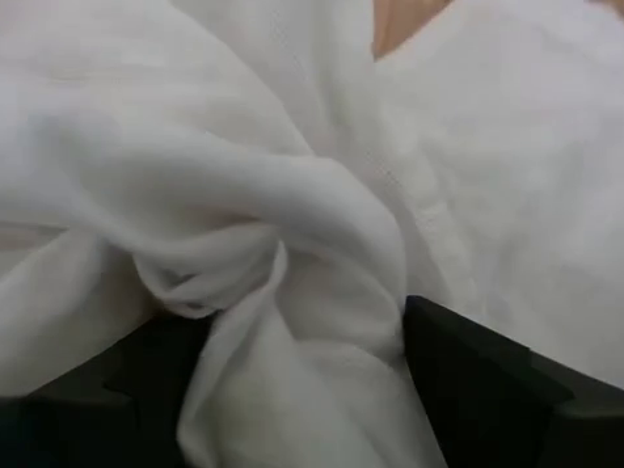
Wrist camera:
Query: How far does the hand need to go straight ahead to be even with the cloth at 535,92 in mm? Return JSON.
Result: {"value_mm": 51}
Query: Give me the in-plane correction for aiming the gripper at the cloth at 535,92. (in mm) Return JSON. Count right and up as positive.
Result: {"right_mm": 76, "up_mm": 52}
